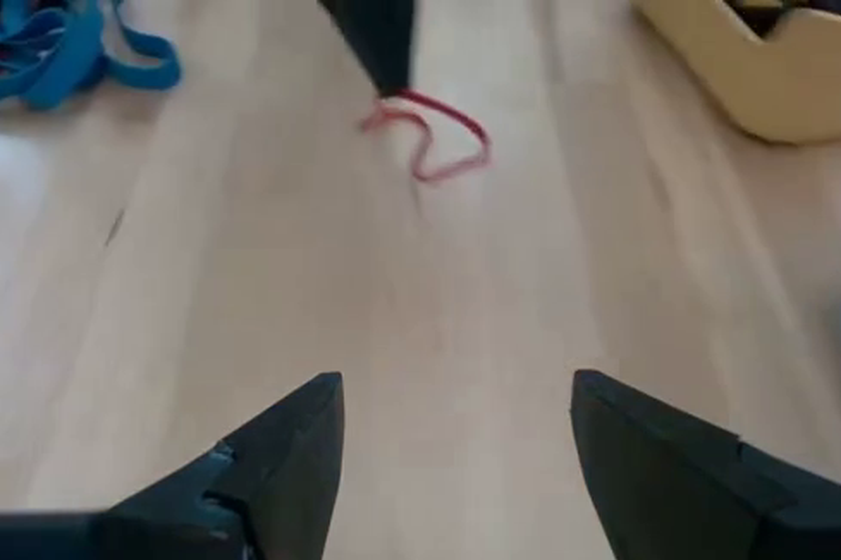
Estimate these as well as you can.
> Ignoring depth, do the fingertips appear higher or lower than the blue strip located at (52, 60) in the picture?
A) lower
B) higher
A
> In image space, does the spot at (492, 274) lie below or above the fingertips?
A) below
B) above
B
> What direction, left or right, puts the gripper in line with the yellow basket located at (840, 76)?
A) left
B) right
B
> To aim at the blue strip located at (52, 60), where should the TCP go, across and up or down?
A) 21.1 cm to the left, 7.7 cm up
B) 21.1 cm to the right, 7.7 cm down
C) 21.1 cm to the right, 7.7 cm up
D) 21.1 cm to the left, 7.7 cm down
A
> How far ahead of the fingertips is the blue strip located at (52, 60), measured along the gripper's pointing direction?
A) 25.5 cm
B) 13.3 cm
A
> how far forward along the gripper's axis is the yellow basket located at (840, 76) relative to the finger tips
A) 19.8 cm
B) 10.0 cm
A
